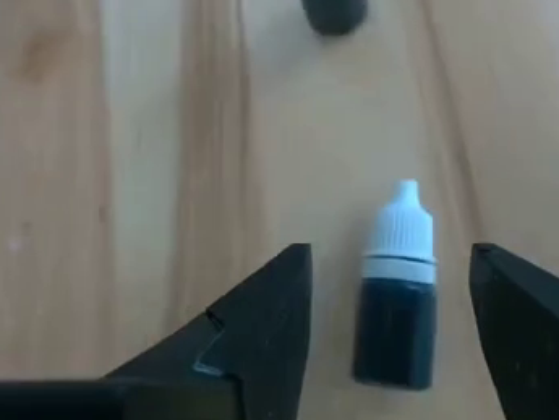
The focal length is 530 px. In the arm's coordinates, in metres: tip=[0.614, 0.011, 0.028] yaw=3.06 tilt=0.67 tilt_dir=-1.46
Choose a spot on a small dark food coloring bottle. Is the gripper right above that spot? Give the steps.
Small dark food coloring bottle: pixel (396, 330)
Going straight down, the gripper lands at: (407, 281)
Offset right in the picture ≈ -0.003 m
Offset up in the picture ≈ -0.010 m
Picture right, in the arm's axes = (cos(yaw), sin(yaw)) = (cos(3.06), sin(3.06)) = (-0.997, 0.082)
Picture up, in the arm's axes = (-sin(yaw), cos(yaw)) = (-0.082, -0.997)
Move = offset right · picture right + offset up · picture up = -0.003 · (-0.997, 0.082) + (-0.010) · (-0.082, -0.997) = (0.004, 0.010) m
Goal = tip + move = (0.614, 0.011) + (0.004, 0.010) = (0.618, 0.021) m
Distance to move = √(0.004² + 0.010²) = 0.011 m
Lined up (within 0.02 m)? 0.011 < 0.02, so yes
